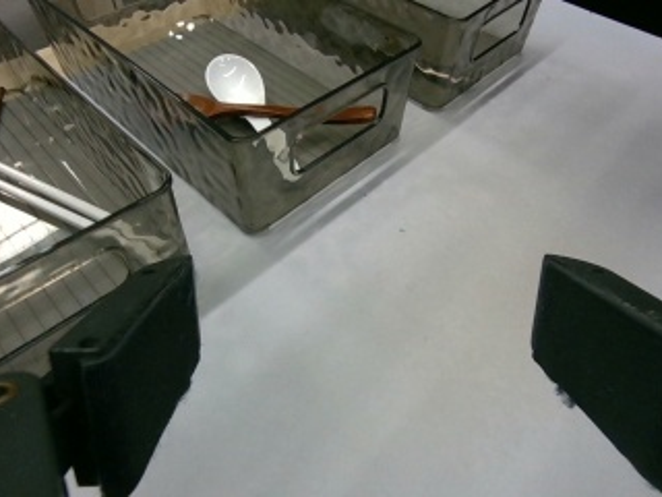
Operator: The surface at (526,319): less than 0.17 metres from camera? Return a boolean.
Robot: false
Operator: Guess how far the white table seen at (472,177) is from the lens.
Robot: 0.325 metres
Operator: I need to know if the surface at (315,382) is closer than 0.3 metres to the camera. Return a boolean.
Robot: true
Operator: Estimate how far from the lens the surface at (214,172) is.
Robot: 0.261 metres
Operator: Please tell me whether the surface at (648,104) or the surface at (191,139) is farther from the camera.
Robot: the surface at (648,104)
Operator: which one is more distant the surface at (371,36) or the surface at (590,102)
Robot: the surface at (590,102)
